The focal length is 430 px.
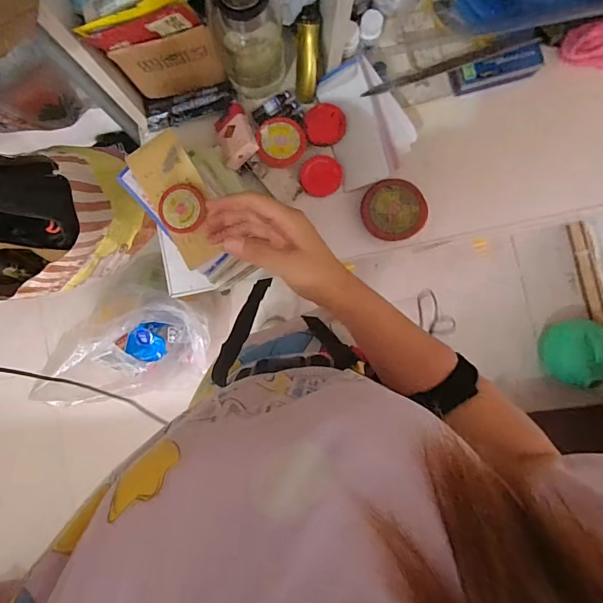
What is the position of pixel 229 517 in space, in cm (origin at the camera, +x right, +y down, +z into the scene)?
(-3.5, 9.9, 20.3)

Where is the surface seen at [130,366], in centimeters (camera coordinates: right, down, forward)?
(-49.2, 18.0, 116.4)

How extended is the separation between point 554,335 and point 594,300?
0.523 feet

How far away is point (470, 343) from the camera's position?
1373mm

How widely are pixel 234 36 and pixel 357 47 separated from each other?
8.04 inches

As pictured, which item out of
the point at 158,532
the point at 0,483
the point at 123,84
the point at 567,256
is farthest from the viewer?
the point at 567,256

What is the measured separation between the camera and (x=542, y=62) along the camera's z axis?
24.30 inches

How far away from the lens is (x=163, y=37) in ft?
1.456

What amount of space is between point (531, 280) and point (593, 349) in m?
0.230

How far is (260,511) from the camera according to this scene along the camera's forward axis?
20.4 centimetres

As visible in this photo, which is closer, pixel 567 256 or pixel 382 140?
pixel 382 140

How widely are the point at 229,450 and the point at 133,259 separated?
1125 mm

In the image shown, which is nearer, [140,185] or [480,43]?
[140,185]

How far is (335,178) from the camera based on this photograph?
635mm

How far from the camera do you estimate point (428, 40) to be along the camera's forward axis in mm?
626

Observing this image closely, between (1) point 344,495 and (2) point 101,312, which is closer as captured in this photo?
(1) point 344,495

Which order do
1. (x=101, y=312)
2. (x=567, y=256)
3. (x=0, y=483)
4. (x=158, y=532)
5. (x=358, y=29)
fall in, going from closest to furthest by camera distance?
(x=158, y=532) → (x=358, y=29) → (x=0, y=483) → (x=101, y=312) → (x=567, y=256)

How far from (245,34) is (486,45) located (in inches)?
13.19

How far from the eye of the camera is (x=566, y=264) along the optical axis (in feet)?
4.425

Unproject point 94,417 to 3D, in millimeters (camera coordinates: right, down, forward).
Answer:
(-595, 324, 1160)

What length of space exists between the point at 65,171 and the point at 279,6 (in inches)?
13.84

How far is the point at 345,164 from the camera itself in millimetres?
631

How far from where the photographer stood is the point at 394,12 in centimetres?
55.7
